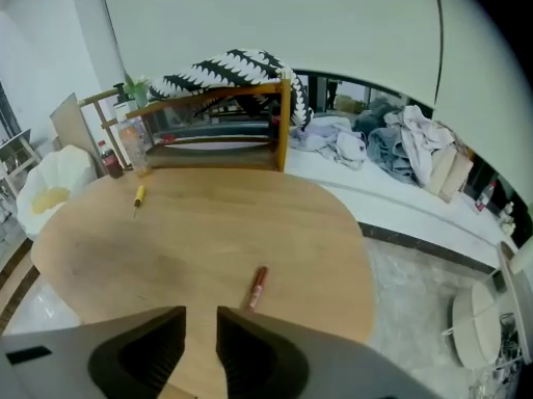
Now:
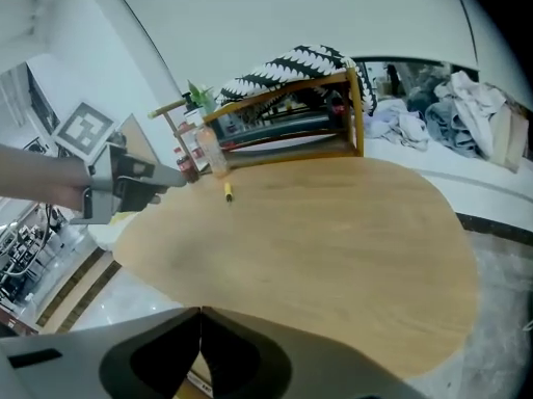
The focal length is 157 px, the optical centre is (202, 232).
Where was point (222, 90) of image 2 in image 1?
[150, 87]
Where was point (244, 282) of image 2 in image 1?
[125, 296]
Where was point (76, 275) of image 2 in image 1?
[6, 269]
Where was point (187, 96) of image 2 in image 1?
[119, 86]
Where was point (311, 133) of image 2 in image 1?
[246, 139]
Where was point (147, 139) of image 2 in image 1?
[85, 123]
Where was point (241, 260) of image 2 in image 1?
[128, 273]
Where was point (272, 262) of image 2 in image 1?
[152, 279]
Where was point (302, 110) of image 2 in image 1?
[247, 113]
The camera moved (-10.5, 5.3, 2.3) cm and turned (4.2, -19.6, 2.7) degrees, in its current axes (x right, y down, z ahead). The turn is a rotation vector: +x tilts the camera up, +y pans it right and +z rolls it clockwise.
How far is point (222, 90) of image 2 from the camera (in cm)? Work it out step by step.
In image 1: (150, 87)
Lens distortion: too large to triangulate
Estimated depth ≈ 40.6 cm
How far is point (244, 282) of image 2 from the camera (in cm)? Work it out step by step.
In image 1: (125, 296)
Lens distortion: too large to triangulate
Estimated depth ≈ 23.9 cm
